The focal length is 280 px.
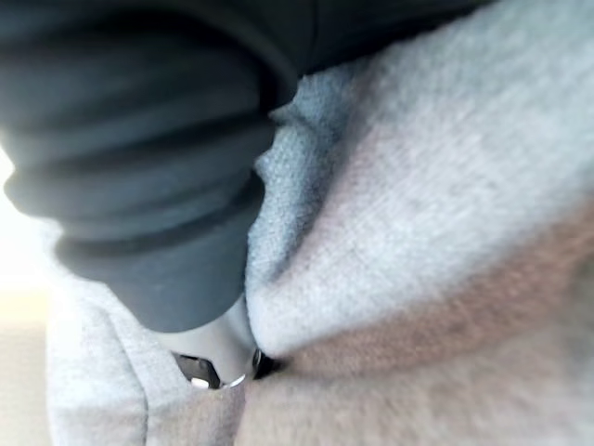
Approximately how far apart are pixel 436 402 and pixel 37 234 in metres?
0.09

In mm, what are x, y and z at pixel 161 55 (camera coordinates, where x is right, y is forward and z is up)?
(-19, 41, 26)

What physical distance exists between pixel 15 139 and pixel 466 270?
0.264 feet

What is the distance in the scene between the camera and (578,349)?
0.04m

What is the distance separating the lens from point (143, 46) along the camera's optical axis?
3.9 centimetres

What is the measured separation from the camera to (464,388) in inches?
1.91

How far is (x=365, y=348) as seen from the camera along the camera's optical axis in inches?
2.61

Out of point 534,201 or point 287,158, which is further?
point 287,158

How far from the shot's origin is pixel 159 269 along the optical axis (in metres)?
0.06

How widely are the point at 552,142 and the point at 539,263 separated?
1.9cm

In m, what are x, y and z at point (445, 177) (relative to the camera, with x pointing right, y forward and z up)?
(0.028, 0.050, 0.010)

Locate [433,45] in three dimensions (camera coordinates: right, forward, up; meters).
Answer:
(0.027, 0.052, 0.035)

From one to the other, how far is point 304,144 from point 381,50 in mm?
25

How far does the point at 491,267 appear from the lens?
0.163 ft

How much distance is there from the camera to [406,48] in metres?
0.06

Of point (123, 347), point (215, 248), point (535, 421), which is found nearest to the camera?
point (535, 421)

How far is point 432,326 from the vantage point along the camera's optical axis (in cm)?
5.7

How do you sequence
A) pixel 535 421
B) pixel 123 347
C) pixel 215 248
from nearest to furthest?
1. pixel 535 421
2. pixel 215 248
3. pixel 123 347

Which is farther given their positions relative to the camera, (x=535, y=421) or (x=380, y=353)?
(x=380, y=353)

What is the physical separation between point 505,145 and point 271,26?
4.3 cm

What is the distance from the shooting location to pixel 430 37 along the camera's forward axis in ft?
0.17
